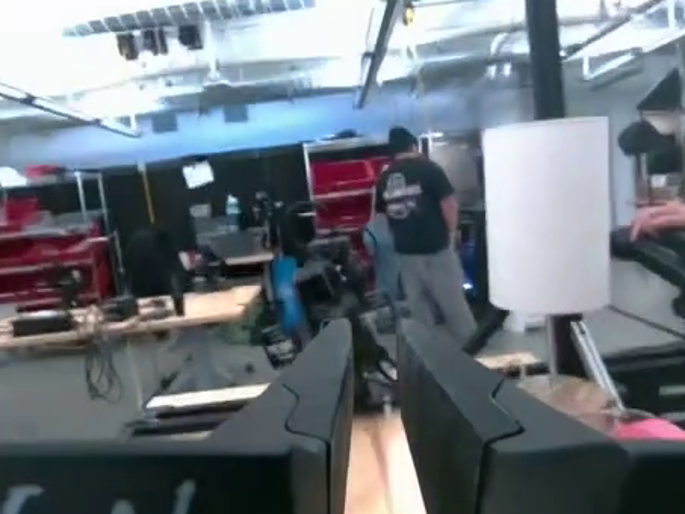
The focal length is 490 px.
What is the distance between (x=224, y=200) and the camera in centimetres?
472.7

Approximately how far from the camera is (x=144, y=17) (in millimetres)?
3596

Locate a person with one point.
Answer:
(419, 210)

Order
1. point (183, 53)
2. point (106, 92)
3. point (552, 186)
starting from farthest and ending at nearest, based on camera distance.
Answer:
1. point (106, 92)
2. point (183, 53)
3. point (552, 186)

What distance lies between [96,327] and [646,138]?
175.97 inches

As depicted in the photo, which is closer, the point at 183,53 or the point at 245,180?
the point at 183,53

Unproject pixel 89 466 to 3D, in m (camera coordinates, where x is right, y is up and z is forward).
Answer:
(-0.018, -0.015, 0.034)

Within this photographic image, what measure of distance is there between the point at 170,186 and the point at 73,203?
3.336ft

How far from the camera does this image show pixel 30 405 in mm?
3475

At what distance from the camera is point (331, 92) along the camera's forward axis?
458.9 centimetres

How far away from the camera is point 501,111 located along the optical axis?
4.401 meters

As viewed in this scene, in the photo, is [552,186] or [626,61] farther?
[626,61]

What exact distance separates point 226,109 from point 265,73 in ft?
1.819

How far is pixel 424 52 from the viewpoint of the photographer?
443.0cm

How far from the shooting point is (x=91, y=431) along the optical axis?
9.646 ft

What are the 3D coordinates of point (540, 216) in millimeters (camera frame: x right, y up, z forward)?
(254, 51, 632)

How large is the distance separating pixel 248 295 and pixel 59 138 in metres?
3.533

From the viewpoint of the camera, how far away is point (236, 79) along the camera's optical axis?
173.66 inches
